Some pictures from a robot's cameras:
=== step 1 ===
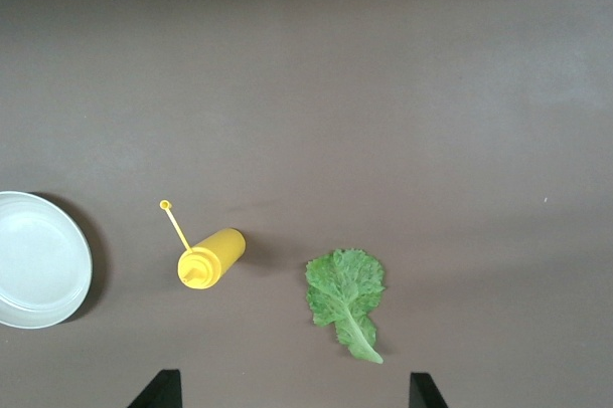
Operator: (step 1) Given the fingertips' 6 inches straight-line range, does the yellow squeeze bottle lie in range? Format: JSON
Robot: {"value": false}
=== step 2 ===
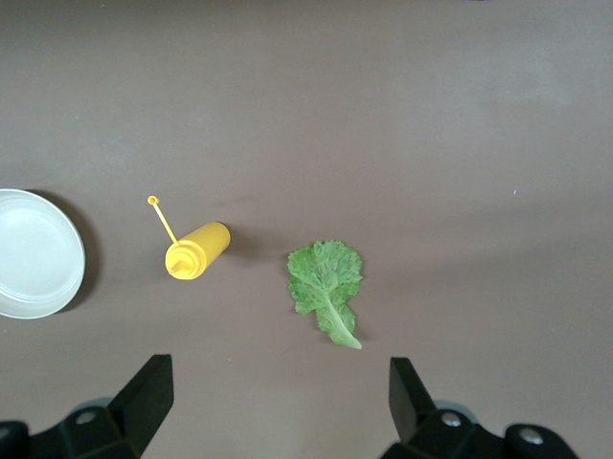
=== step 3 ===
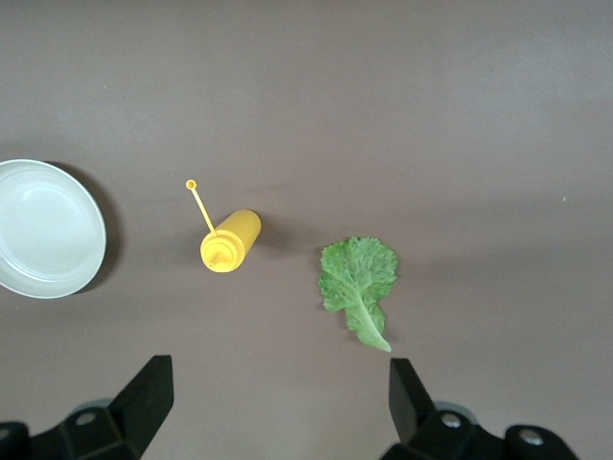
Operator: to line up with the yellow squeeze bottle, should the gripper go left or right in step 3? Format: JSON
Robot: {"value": "left"}
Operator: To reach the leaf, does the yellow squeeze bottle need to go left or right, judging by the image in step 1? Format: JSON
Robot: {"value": "right"}
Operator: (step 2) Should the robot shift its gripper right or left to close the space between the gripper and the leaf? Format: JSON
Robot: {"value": "right"}
